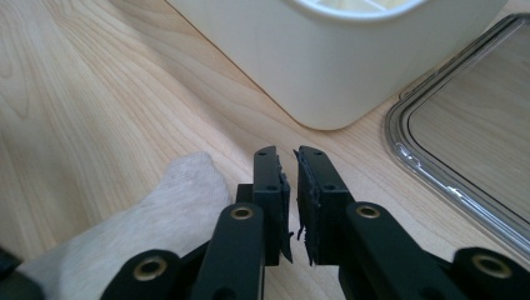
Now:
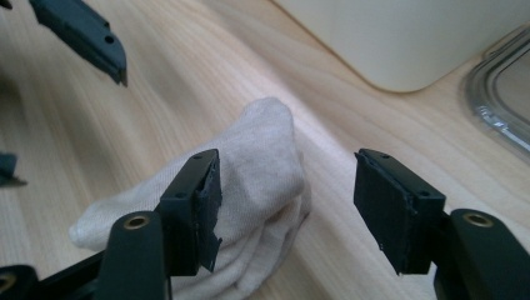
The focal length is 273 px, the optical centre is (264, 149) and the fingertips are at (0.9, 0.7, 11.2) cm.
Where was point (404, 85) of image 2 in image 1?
[329, 124]
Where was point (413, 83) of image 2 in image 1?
[335, 122]
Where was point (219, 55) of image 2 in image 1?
[152, 93]
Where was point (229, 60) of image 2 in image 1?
[162, 98]
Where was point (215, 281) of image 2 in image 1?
out of view
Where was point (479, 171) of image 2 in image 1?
[397, 207]
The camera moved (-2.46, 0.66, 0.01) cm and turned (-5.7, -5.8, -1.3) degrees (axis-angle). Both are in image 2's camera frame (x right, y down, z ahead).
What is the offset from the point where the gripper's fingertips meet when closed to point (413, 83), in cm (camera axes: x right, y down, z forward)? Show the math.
Same point in image 1: (335, 122)
Lens distortion: small
Without the rotation = (335, 122) rotated by (5.7, 5.8, 1.3) degrees = (368, 95)
Disparity in x = 368 - 413 = -45 px
Pixels from centre = 368 - 264 = 104 px
Depth = (focal length * move right - pixels from centre * move ahead) / disparity = (273 * (-2.46) - 104 * 0.01) / (-45) = (-671.58 - 1.04) / (-45) = -672.62 / (-45) = 14.9 cm
Right of the camera = (x - centre x) * depth / focal length = (413 - 264) * 14.9 / 273 = 8.1 cm
Down from the camera = (y - centre y) * depth / focal length = (83 - 149) * 14.9 / 273 = -3.6 cm
From the fingertips = (right, down, depth) - fingertips = (8.1, -3.6, 14.9) - (0.9, 0.7, 11.2) = (7.2, -4.3, 3.7) cm
Would closing now pinch that exact spot? no
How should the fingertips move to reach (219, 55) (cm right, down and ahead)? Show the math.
Same point in image 1: (152, 93)
Lens distortion: small
Without the rotation = (152, 93) rotated by (5.7, 5.8, 1.3) degrees = (182, 64)
Disparity in x = 182 - 219 = -37 px
Pixels from centre = 182 - 264 = -82 px
Depth = (focal length * move right - pixels from centre * move ahead) / disparity = (273 * (-2.46) - (-82) * 0.01) / (-37) = (-671.58 - (-0.82)) / (-37) = -670.76 / (-37) = 18.1 cm
Right of the camera = (x - centre x) * depth / focal length = (219 - 264) * 18.1 / 273 = -3.0 cm
Down from the camera = (y - centre y) * depth / focal length = (55 - 149) * 18.1 / 273 = -6.2 cm
From the fingertips = (right, down, depth) - fingertips = (-3.0, -6.2, 18.1) - (0.9, 0.7, 11.2) = (-3.9, -6.9, 6.9) cm
Would closing now pinch that exact spot? no
